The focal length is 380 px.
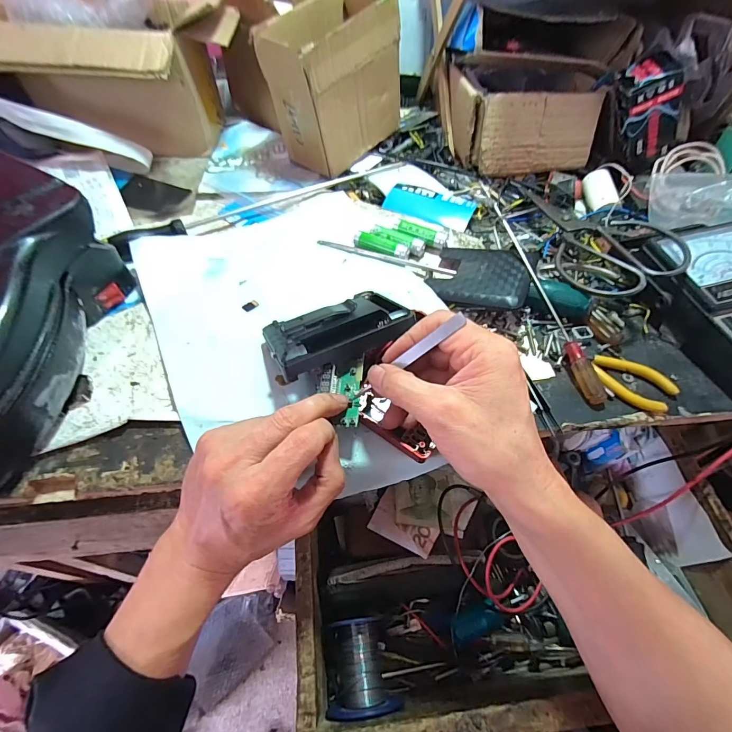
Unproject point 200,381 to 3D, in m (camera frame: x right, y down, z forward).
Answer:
(-0.143, 0.013, 0.327)

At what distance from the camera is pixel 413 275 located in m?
0.400

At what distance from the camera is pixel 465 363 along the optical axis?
0.236 meters

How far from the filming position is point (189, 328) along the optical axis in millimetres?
361

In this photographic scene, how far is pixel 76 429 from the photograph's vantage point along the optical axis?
0.998 ft

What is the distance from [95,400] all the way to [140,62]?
372 mm

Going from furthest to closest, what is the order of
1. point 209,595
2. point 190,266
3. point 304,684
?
1. point 190,266
2. point 304,684
3. point 209,595

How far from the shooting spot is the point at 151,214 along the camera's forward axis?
1.556 ft

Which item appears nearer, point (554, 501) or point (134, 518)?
point (554, 501)

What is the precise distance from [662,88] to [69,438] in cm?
65.0

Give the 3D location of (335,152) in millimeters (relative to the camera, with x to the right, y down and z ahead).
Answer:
(-39, -273, 485)

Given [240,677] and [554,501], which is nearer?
[554,501]

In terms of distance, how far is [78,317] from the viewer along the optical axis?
12.81 inches

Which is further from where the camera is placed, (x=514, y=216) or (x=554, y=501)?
(x=514, y=216)

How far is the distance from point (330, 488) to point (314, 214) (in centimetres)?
34.4

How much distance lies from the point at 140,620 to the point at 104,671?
35 mm

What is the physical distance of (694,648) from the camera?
0.700ft

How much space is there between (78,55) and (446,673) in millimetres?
743

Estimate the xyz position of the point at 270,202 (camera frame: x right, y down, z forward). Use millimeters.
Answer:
(-122, -208, 482)

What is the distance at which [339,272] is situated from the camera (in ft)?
1.353

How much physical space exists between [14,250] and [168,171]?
304 millimetres

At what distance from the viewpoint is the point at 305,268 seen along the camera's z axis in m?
0.417

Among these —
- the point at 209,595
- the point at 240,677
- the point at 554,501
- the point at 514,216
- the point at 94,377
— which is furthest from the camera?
the point at 240,677
